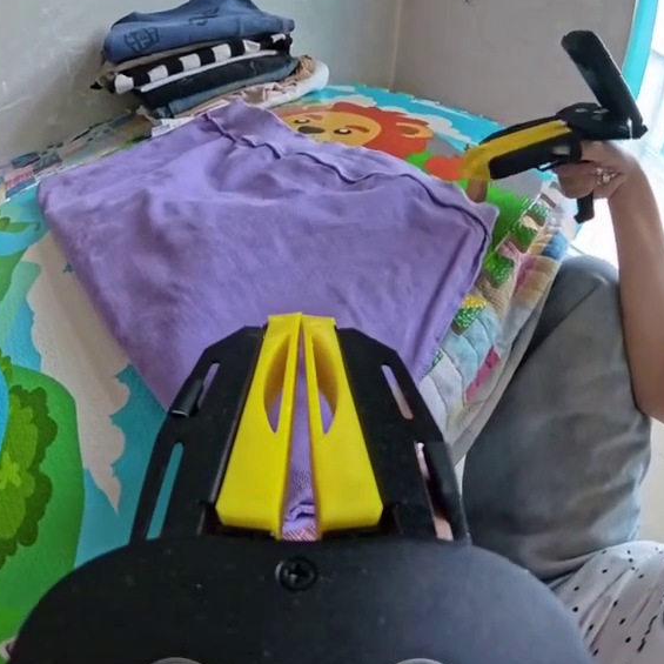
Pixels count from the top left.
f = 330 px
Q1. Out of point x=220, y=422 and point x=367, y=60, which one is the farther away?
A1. When point x=220, y=422 and point x=367, y=60 are compared by camera distance, the farther is point x=367, y=60.

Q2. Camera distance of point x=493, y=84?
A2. By my estimate, point x=493, y=84 is 131.3 centimetres from the camera.

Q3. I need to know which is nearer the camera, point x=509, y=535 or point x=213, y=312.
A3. Of point x=509, y=535 and point x=213, y=312, the lower depth value goes to point x=213, y=312.

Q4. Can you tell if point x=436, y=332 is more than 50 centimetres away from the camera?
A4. nope

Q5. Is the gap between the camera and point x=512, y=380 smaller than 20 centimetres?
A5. nope

